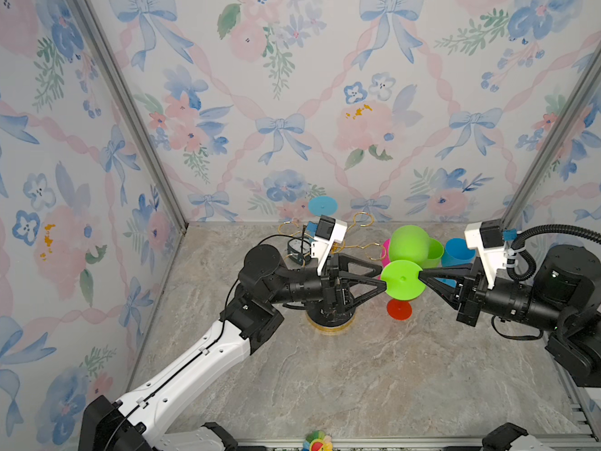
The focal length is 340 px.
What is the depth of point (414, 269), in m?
0.549
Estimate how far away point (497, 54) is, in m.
0.833
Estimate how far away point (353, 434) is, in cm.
80.1
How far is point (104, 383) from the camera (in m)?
0.832
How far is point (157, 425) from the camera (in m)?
0.416
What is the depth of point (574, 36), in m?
0.800
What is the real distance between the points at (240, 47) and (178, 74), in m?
0.183
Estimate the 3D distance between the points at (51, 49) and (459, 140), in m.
1.013
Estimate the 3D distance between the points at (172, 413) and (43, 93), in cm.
65.2
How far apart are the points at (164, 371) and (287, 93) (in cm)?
76.1
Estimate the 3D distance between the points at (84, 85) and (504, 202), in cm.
127.7
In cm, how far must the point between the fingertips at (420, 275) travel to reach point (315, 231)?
18.6
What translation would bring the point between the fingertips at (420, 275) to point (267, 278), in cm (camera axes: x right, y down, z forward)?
-23.9, 0.2, -6.4
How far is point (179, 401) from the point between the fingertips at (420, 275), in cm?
39.5
